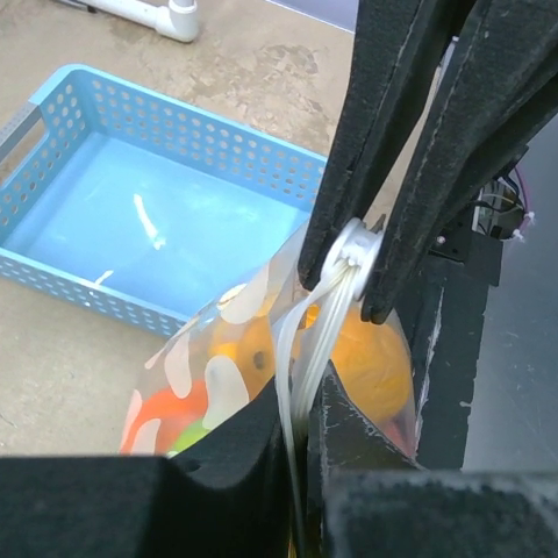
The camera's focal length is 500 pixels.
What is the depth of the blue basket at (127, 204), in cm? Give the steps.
Real size ≈ 21.5 cm
Edges: (82, 306), (162, 95)
Size in the image = √((162 - 82)² + (306 - 95)²) = 226 px
Depth = focal length · real size / size in the image = 500 · 21.5 / 226 = 47.6 cm
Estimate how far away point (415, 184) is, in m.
0.088
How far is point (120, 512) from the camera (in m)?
0.030
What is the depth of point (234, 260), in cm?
50.9
